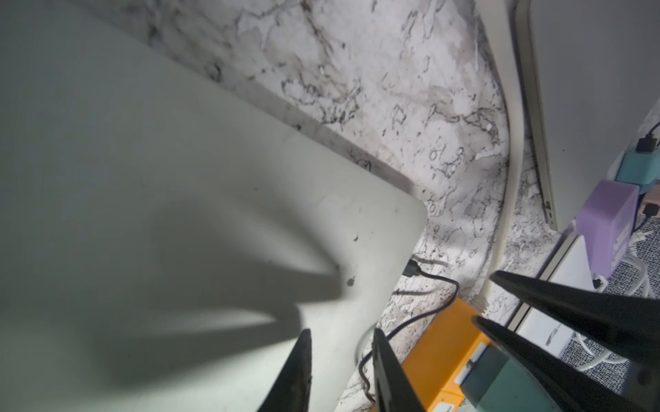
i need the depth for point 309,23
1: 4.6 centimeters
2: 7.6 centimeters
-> 2
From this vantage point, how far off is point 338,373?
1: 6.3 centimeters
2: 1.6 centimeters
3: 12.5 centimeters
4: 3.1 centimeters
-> 3
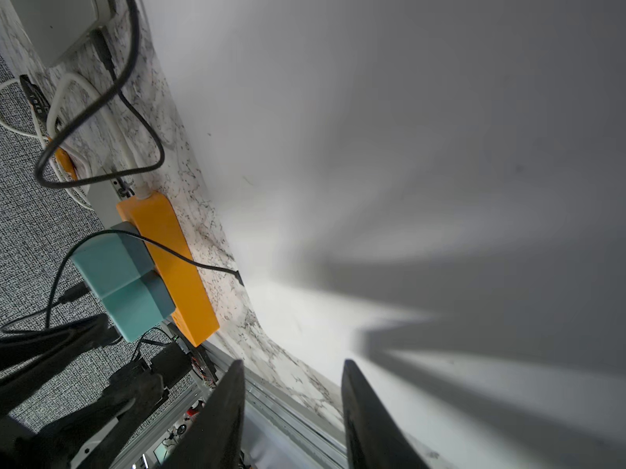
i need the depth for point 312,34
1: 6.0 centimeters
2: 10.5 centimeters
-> 1
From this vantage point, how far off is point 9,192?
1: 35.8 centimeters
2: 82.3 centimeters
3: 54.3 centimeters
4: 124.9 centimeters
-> 3
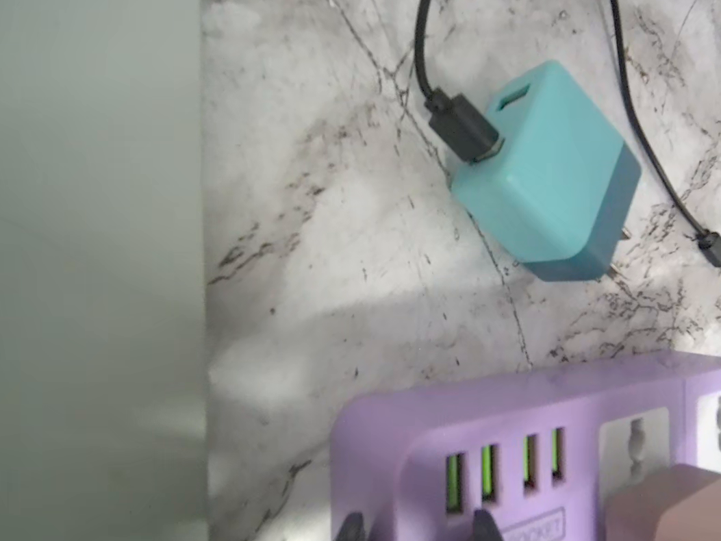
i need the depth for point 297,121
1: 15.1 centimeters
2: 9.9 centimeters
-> 2
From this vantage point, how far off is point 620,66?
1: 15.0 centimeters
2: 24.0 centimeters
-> 1
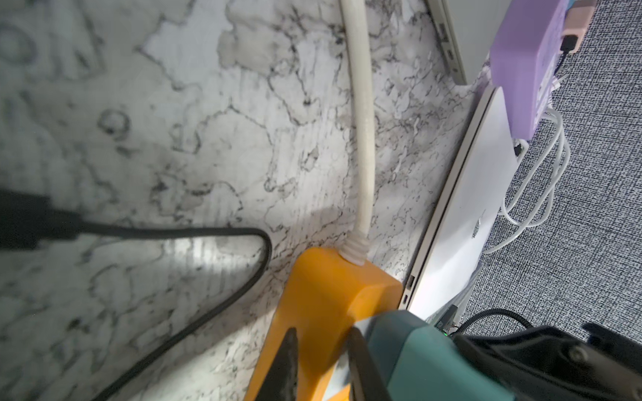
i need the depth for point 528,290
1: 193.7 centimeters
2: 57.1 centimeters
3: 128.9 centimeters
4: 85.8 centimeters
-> 2
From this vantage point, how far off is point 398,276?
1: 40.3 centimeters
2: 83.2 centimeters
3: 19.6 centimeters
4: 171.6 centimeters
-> 3
